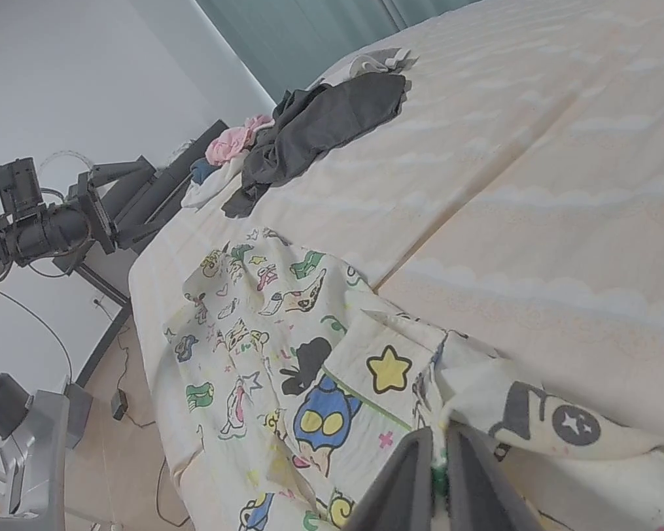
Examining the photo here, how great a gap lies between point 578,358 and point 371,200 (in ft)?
0.951

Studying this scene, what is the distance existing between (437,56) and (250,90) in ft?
8.113

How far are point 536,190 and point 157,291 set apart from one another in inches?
30.86

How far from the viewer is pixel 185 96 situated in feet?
8.319

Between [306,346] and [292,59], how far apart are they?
252.3cm

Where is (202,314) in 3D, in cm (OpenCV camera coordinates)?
(-18.1, 6.7, 47.4)

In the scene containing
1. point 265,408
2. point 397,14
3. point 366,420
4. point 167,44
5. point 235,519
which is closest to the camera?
point 366,420

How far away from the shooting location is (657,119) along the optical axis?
0.141 m

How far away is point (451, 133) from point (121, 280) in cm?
300.0

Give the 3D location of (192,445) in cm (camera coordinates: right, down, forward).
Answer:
(-14.3, 17.0, 31.1)

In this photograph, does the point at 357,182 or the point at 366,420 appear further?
the point at 357,182

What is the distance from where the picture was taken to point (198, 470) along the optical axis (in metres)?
0.290

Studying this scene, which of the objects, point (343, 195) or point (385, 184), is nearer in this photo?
point (385, 184)

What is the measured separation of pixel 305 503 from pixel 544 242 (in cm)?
21.2

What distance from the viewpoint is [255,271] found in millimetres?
422

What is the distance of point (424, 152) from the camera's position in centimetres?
37.3

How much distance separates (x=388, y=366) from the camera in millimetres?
154

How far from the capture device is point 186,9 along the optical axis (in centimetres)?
229.0

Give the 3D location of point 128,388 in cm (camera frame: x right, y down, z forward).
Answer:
(-119.4, 68.7, 183.8)

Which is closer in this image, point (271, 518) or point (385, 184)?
point (271, 518)

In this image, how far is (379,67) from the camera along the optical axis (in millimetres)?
702

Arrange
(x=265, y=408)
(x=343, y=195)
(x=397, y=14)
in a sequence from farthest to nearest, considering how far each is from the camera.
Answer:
(x=397, y=14), (x=343, y=195), (x=265, y=408)

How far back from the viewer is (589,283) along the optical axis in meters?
0.143
